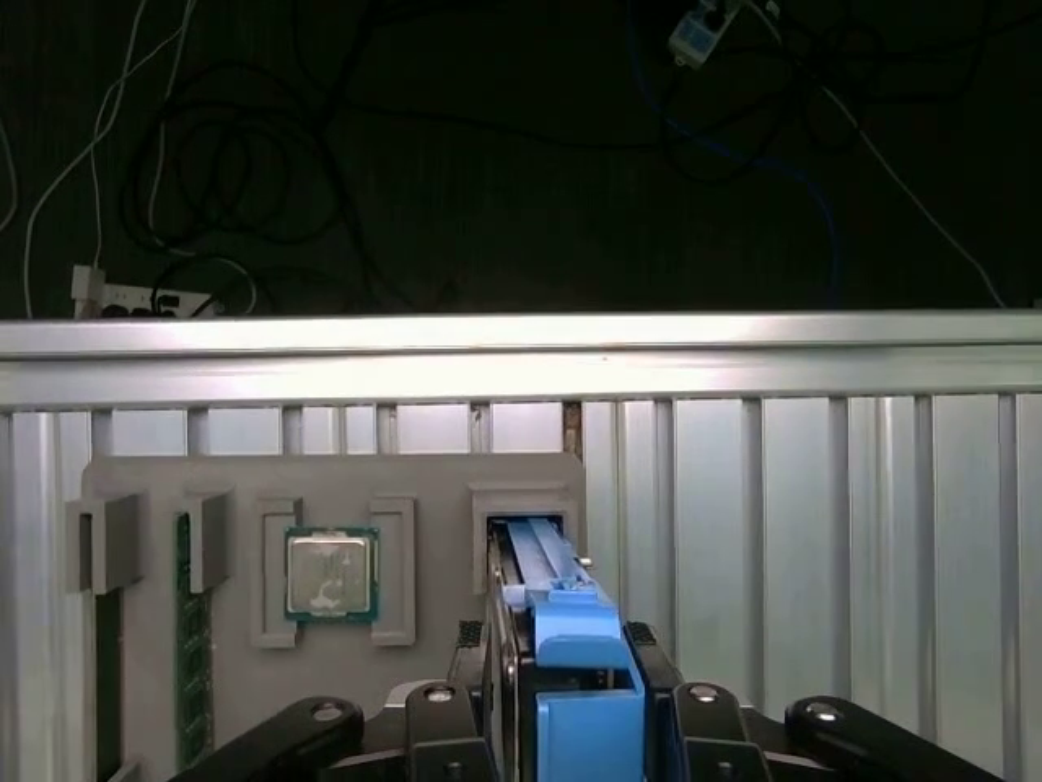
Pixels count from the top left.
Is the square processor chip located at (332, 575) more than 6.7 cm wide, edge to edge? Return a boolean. false
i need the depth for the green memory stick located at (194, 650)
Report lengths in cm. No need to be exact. 25 cm
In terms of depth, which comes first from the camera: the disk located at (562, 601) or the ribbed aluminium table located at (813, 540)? the disk
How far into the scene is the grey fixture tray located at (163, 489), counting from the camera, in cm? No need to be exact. 26 cm
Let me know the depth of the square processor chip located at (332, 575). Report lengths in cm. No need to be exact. 25 cm
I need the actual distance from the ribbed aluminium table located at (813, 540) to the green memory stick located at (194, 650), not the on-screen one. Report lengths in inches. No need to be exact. 10 in
